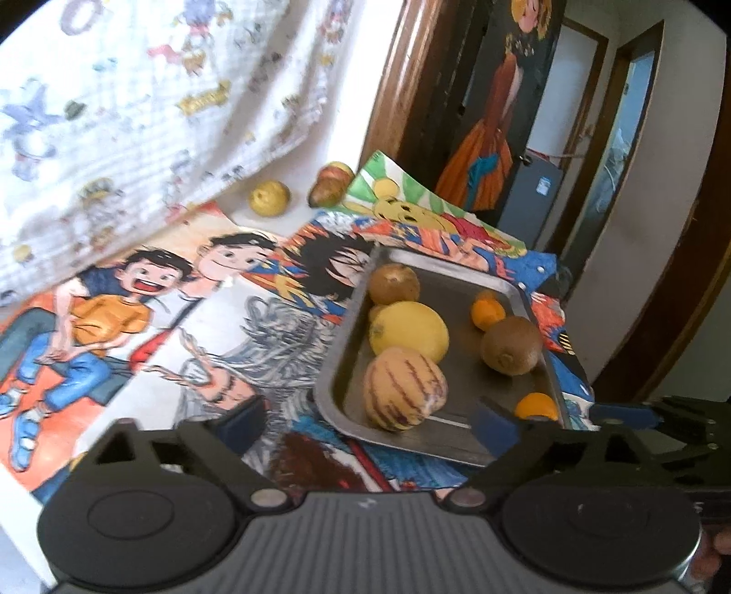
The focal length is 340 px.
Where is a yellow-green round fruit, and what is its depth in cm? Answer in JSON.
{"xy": [267, 198], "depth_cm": 42.8}
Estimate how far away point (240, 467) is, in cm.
7.0
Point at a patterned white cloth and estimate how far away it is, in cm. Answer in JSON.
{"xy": [135, 108], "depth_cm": 19.1}
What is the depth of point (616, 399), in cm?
81.9
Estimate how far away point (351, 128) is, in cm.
64.1
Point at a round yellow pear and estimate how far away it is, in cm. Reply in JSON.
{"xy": [410, 324], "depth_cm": 24.3}
